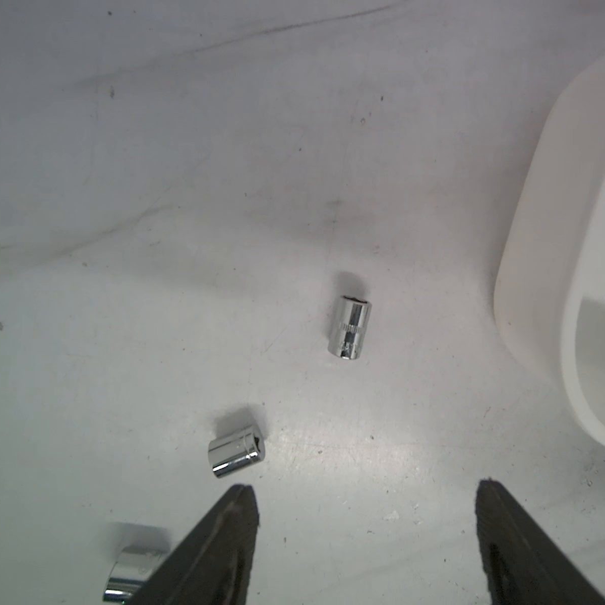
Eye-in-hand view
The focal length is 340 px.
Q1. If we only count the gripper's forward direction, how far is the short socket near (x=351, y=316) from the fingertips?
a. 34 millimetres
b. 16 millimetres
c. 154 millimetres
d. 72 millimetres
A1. d.

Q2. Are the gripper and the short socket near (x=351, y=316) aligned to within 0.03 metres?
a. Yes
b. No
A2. a.

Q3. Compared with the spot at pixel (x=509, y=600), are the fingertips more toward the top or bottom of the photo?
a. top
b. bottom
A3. a.

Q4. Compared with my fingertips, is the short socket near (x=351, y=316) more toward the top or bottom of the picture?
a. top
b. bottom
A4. a.

